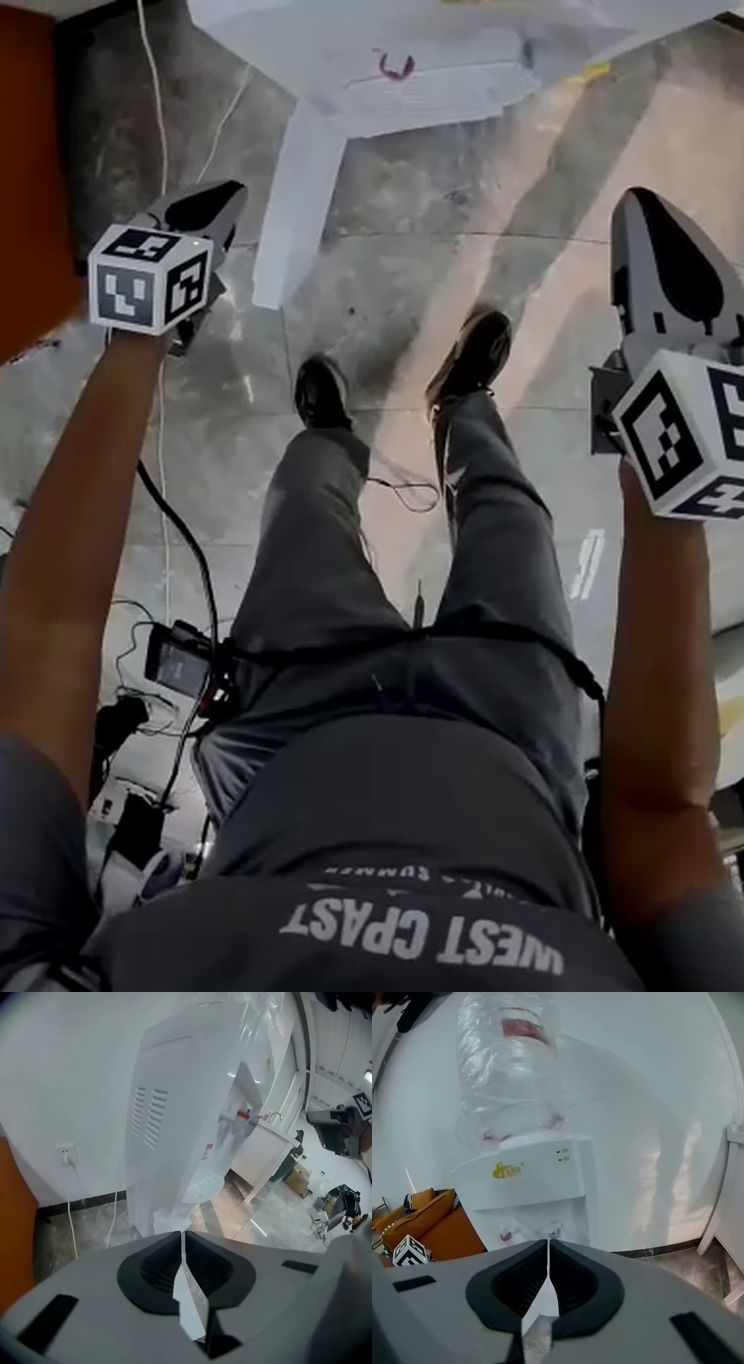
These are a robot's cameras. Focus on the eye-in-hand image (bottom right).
Q: Estimate the camera's range to the point at (493, 1191). [inches] Leave out the unit.
A: 8.2
Q: Estimate the distance between the camera and the point at (453, 1142). [inches] Leave out the unit.
A: 25.0
Q: How much distance lies between the point at (493, 1191) and the point at (455, 1223), point to point? [inches] Leave out the unit.
A: 27.7
Q: which is deeper the point at (634, 1189) or the point at (455, 1223)
A: point at (455, 1223)
